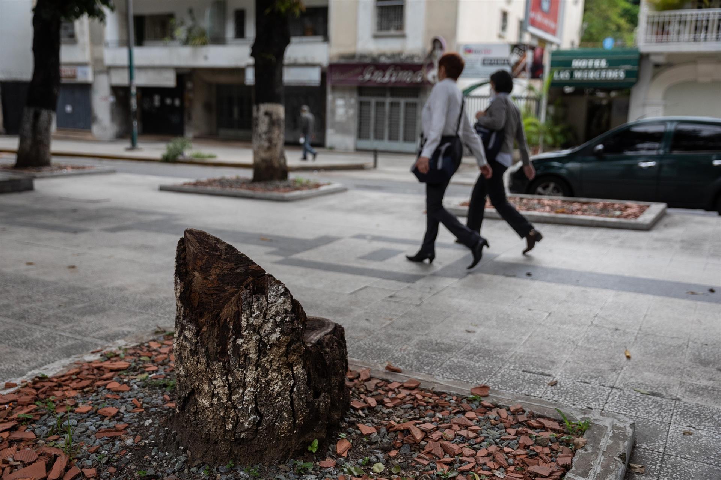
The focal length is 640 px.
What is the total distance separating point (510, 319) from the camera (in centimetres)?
502

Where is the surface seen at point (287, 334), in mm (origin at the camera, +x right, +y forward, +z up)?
(-303, 2658, -393)

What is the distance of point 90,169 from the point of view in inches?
603

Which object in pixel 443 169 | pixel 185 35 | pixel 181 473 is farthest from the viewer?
pixel 185 35

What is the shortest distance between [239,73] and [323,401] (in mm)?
29700

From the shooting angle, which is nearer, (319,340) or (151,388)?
(319,340)

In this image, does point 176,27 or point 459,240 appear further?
point 176,27

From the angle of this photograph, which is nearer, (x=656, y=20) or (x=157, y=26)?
(x=656, y=20)

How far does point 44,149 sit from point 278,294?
46.0 ft

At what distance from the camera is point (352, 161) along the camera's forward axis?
22.3 metres

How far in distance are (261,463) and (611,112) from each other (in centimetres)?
3139

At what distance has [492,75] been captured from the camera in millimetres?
6871

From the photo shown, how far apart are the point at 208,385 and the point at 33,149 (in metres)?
13.8

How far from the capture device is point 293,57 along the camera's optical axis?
28141mm

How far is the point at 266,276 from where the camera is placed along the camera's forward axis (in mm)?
2674

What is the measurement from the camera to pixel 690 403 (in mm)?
3539

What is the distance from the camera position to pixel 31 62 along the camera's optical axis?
3131 cm

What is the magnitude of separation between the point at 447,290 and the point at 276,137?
7.36 meters

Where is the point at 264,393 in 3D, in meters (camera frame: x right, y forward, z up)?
(-0.40, 2.67, -0.64)

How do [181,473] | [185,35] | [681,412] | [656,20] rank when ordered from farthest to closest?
[185,35]
[656,20]
[681,412]
[181,473]

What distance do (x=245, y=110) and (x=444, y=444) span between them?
3041cm

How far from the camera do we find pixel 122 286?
5.77 m

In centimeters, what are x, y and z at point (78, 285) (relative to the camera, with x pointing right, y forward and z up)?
(-254, 576, -41)
